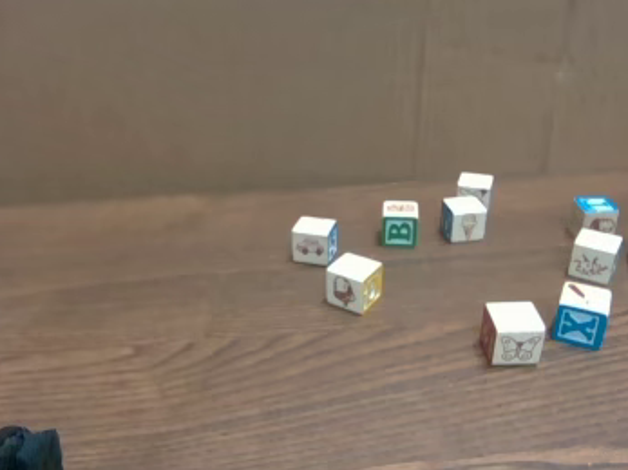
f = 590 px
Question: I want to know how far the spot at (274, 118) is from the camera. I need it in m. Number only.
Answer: 0.591

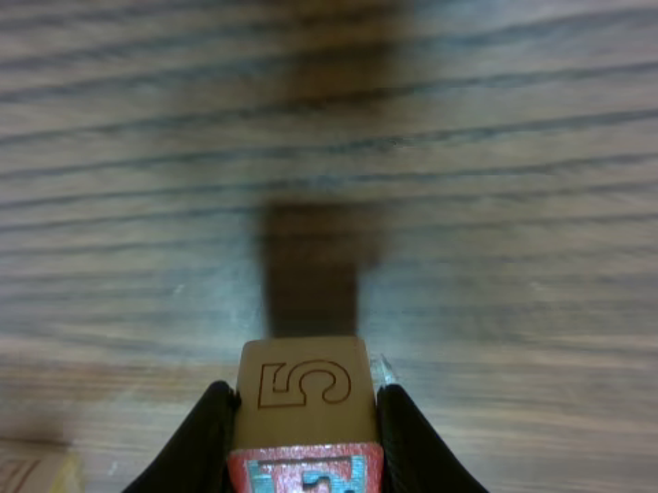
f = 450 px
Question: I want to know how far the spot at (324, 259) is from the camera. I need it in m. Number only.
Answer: 0.112

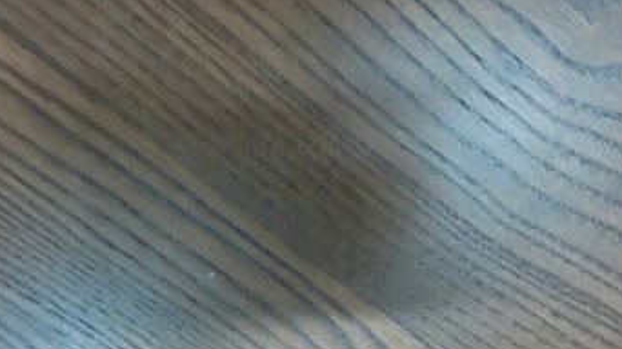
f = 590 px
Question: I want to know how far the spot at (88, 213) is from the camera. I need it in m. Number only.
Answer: 0.184

